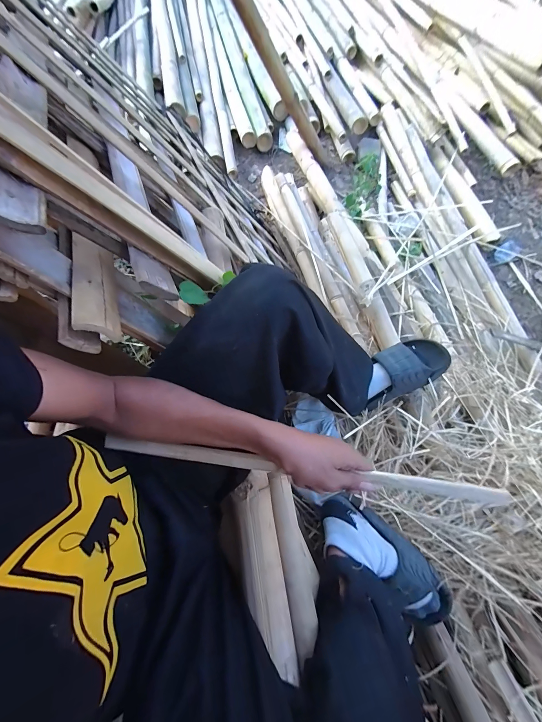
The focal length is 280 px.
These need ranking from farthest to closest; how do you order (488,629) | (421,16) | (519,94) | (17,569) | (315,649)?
1. (421,16)
2. (519,94)
3. (488,629)
4. (315,649)
5. (17,569)

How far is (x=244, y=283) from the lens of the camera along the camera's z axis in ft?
1.11

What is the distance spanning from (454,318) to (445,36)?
2026 mm

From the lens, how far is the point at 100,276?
0.33 meters

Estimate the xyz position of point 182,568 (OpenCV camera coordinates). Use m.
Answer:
(-0.111, 0.260, 0.347)

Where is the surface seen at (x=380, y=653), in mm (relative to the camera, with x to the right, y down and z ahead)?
(136, 363, 344)

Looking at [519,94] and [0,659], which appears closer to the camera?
[0,659]

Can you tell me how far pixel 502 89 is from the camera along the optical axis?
55.34 inches

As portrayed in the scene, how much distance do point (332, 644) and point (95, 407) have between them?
0.40 metres

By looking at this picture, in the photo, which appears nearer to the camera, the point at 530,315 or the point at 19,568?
the point at 19,568

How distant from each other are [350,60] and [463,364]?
2.09 m

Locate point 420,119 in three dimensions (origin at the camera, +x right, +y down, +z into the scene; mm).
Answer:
(763, -1231, 1416)

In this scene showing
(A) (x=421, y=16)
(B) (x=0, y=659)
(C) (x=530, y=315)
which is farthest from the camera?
(A) (x=421, y=16)

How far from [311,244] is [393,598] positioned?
35.61 inches

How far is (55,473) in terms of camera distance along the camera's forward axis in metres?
0.22

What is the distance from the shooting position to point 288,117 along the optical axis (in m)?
1.49

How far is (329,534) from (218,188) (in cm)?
93.2

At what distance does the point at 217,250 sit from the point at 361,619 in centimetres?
65.6

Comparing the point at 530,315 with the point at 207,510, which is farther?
the point at 530,315

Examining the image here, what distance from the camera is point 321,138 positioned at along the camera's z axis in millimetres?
1546

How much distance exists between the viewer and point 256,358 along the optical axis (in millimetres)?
327

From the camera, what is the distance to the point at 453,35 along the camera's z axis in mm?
1604

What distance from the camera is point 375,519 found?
20.31 inches
